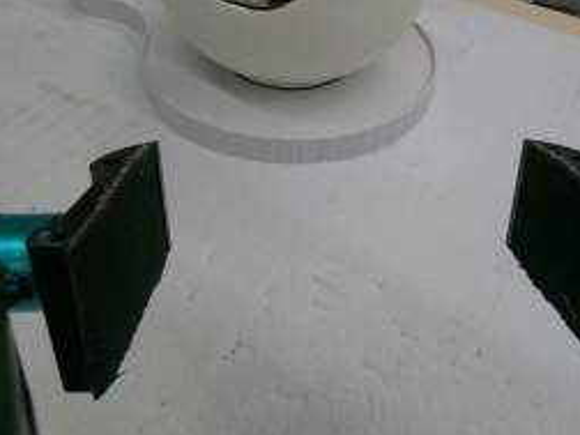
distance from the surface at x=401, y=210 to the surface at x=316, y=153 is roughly 4.8 centimeters
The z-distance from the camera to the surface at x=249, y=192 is 22.4 centimeters.
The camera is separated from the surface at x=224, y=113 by 24.1 centimeters.
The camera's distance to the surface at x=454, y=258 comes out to 20.3 centimeters.
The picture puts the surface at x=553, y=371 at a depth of 17.2 centimeters.
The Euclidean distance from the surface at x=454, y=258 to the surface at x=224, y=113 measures 12.5 centimeters.
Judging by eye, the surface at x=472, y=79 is 28.7 centimeters from the camera.
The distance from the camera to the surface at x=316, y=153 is 23.5 centimeters.
